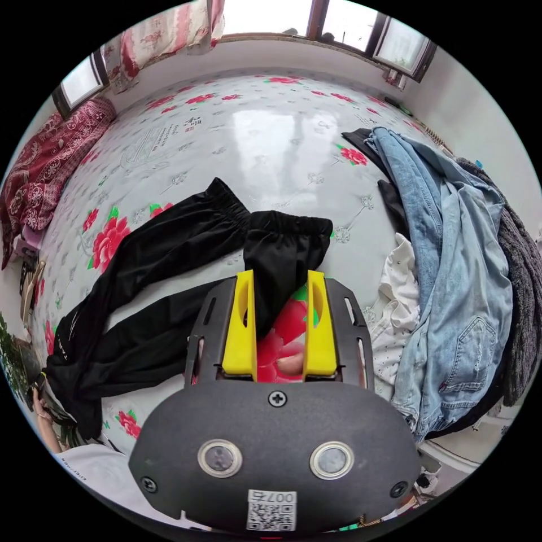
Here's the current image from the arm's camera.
What's the z-distance of the point at x=168, y=363 from the camera? Tell me briefly. I'd say 18.8 cm.
How much farther from the viewer is the point at x=362, y=161 than the point at x=280, y=208? Tell me briefly. Close to 4.9 cm.
Are the camera and the point at x=360, y=191 separated by more than 20 cm? (yes/no) Yes.
distance camera the point at x=372, y=151
Tell me briefly. It's 31.4 cm away.
I want to know how far the point at x=389, y=387 is from the camera. Tell me briefly. Maybe 19.4 cm.
How far away from the viewer does the point at x=223, y=202 sit? Tell me briefly. 24.0 cm.
I want to know how far the point at x=372, y=151 is from the point at x=362, y=161. Tell me briefly. About 8.7 cm, straight-line.
How far are the point at x=360, y=191 and the point at x=223, y=202 from each other? Tell me briefly. Looks like 27.5 cm.
